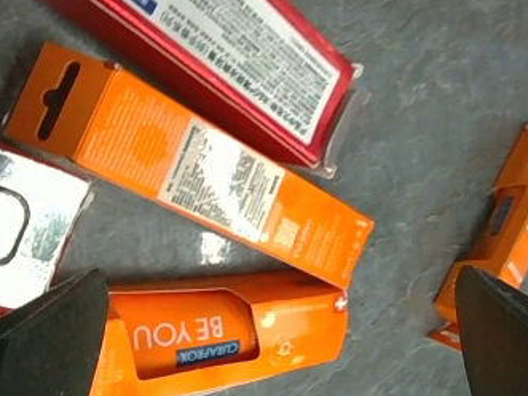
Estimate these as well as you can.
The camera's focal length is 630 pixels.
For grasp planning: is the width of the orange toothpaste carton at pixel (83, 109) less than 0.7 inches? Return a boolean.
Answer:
false
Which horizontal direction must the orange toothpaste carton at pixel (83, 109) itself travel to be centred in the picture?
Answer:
right
